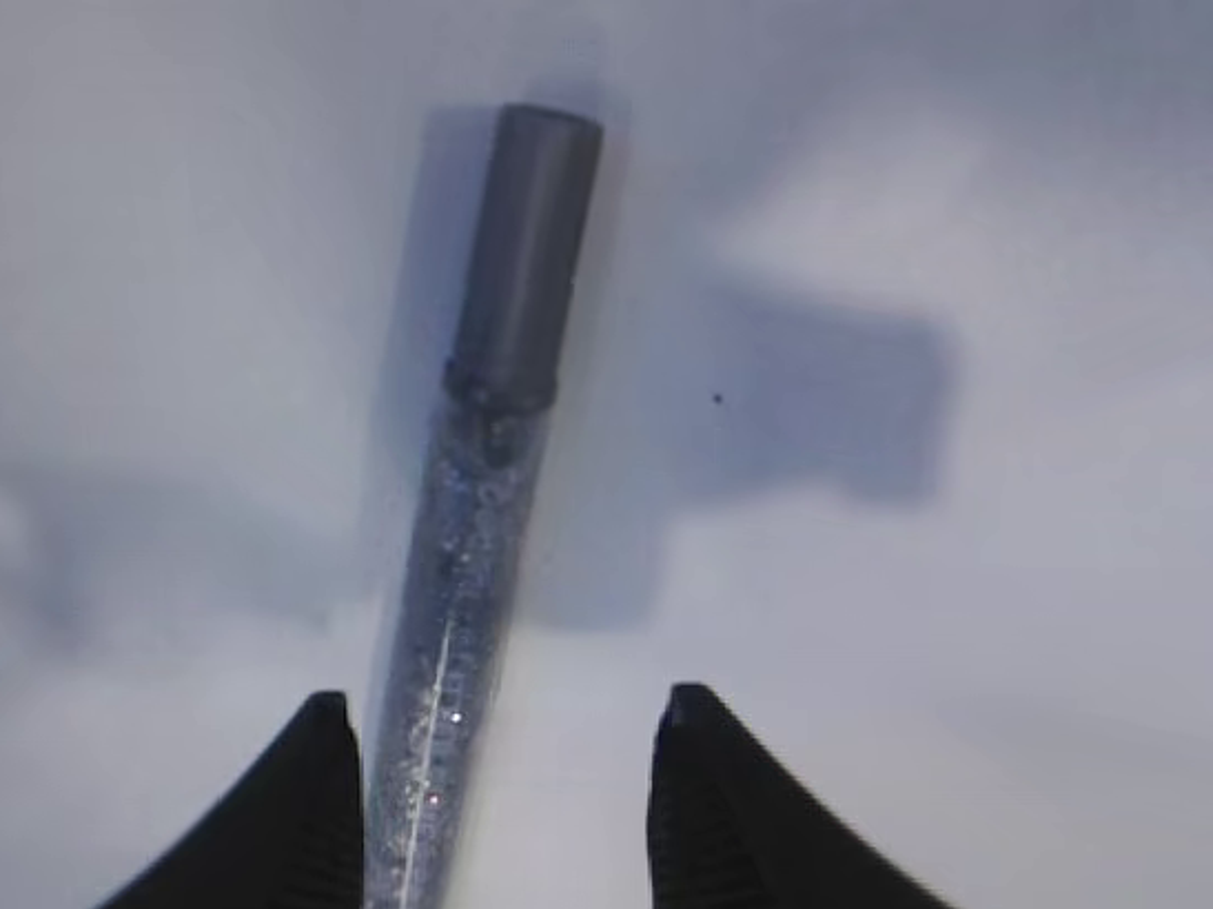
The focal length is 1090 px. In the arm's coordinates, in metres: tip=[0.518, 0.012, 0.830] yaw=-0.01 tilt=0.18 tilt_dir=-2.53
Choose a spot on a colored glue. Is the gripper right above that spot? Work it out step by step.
Colored glue: pixel (471, 588)
Where the gripper would land: (526, 562)
Gap right in the picture ≈ -0.008 m
Gap up in the picture ≈ -0.003 m
Picture right, in the arm's axes = (cos(yaw), sin(yaw)) = (cos(-0.01), sin(-0.01)) = (1.000, -0.010)
Picture up, in the arm's axes = (-sin(yaw), cos(yaw)) = (0.010, 1.000)
Move = gap right · picture right + gap up · picture up = -0.008 · (1.000, -0.010) + (-0.003) · (0.010, 1.000) = (-0.008, -0.003) m
New position = tip + move = (0.518, 0.012) + (-0.008, -0.003) = (0.510, 0.009) m
Length of the move = √((-0.008)² + (-0.003)²) = 0.009 m
Lined up (within 0.02 m)? 0.009 < 0.02, so yes
